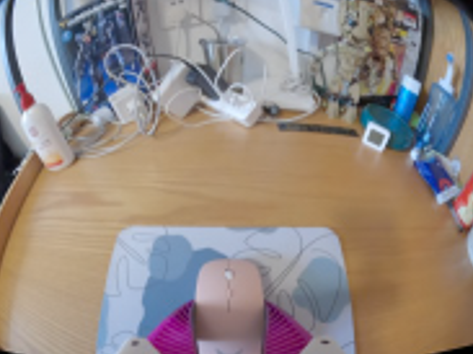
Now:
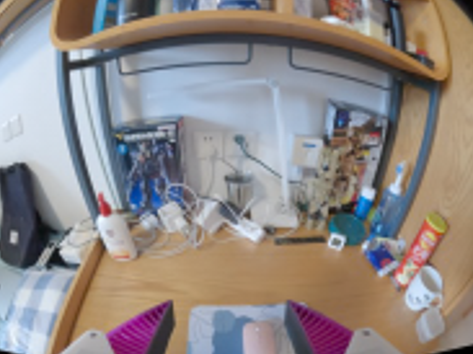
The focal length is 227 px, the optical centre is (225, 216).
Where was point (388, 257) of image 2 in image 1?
[446, 177]
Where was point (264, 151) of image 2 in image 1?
[259, 11]
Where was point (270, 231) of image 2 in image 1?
[270, 111]
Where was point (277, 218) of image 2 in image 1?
[283, 96]
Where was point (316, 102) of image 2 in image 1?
out of view
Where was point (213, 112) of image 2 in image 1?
out of view
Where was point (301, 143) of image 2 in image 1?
[312, 0]
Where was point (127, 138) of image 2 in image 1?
[71, 22]
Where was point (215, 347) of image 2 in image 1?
[146, 308]
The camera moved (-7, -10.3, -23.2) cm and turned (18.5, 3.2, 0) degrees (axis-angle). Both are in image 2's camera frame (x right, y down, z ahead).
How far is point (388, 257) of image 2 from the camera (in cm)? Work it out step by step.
Match in image 1: (446, 177)
Lens distortion: too large to triangulate
Depth ≈ 51.5 cm
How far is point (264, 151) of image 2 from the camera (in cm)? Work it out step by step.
Match in image 1: (259, 11)
Lens distortion: too large to triangulate
Depth ≈ 66.3 cm
